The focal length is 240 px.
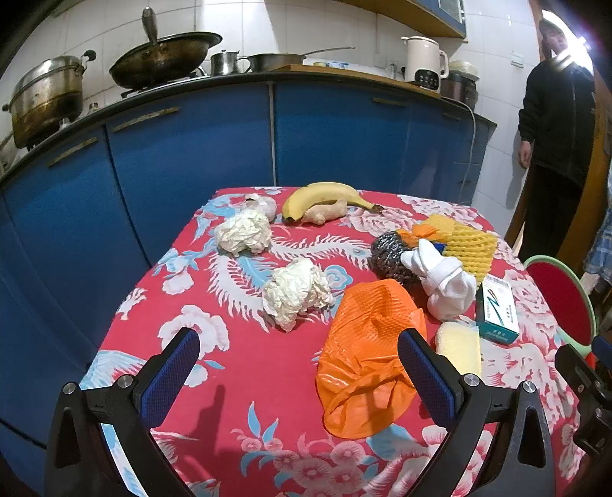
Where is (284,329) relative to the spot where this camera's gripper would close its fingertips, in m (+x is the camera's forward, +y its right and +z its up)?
(0.071, -0.015, -0.025)

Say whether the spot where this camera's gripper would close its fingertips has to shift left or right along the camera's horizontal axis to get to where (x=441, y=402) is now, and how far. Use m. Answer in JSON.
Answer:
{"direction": "right", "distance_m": 0.050}

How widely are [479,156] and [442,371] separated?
4.567 feet

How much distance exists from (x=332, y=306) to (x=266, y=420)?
12.0 centimetres

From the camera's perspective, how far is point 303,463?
4.43 inches

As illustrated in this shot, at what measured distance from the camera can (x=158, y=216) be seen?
48.3 cm

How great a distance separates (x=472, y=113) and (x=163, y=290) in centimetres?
123.4

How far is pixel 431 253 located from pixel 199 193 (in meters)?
0.496

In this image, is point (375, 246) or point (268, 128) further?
point (268, 128)

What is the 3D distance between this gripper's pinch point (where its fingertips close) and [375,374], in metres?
0.070

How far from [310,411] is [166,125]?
0.540 metres

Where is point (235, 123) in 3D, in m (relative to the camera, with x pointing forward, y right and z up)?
(0.446, -0.144, 0.307)

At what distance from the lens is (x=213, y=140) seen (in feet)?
1.464

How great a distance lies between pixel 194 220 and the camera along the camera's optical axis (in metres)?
0.361

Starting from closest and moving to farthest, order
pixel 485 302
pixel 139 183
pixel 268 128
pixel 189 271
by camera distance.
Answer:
1. pixel 485 302
2. pixel 189 271
3. pixel 139 183
4. pixel 268 128

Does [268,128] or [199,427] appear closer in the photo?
[199,427]

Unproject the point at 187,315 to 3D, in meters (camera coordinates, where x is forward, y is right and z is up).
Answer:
(0.210, -0.112, -0.053)

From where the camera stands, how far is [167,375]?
0.242 ft

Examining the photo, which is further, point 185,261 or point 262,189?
point 262,189

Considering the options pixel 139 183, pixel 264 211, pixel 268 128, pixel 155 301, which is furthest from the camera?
pixel 268 128

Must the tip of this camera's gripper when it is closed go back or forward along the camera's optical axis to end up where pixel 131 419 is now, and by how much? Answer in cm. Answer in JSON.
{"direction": "back", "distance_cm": 8.5}

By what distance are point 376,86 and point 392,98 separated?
7.9cm

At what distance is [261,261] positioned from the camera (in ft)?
0.903

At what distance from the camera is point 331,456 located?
116 mm

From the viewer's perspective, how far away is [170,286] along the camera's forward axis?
0.790ft

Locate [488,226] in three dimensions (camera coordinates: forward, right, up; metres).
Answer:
(0.352, 0.368, 0.068)

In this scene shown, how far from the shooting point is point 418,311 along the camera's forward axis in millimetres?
167
